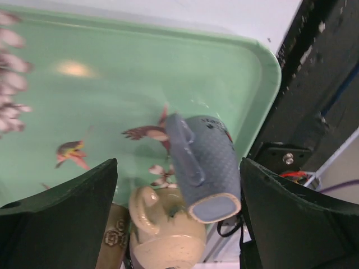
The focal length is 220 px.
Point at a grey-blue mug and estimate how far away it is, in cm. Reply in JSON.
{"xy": [204, 169], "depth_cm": 18.1}
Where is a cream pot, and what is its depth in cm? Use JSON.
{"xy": [168, 238], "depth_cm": 25.2}
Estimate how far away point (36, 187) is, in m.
0.281
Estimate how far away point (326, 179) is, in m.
0.333
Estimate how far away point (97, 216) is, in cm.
11.3
